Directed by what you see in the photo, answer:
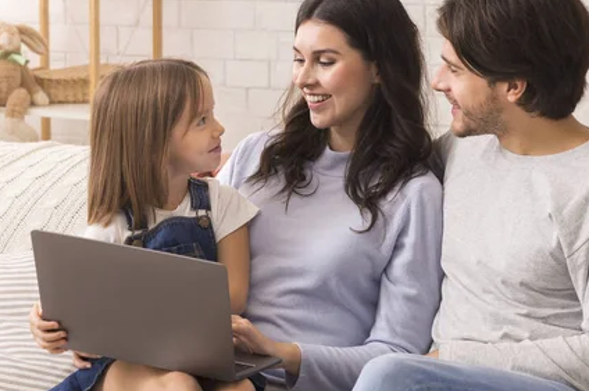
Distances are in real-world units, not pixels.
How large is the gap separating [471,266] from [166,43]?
3608 mm

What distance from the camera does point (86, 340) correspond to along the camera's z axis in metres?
3.23

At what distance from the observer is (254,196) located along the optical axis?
375cm

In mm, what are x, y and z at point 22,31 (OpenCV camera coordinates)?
(-817, -495, 6579)

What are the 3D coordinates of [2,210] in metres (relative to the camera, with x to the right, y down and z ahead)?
(-0.55, 0.03, 4.12)

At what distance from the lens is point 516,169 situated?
3.35m

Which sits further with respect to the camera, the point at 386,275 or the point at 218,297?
the point at 386,275

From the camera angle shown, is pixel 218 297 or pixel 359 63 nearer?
pixel 218 297

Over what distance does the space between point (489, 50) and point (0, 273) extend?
3.60 feet

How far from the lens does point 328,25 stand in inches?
142

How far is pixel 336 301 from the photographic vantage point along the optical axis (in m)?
3.58

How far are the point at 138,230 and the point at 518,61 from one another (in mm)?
667

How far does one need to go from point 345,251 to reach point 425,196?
0.52 ft

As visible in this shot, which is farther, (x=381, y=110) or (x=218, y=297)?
(x=381, y=110)

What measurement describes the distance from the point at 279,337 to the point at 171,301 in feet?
1.86

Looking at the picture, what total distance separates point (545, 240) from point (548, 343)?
16cm

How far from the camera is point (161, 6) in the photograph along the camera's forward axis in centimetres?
678

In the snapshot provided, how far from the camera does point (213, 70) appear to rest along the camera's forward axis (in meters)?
6.81

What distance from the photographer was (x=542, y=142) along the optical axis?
3355 mm

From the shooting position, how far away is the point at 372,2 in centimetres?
360

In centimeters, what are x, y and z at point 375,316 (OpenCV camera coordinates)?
(13, 20, 362)
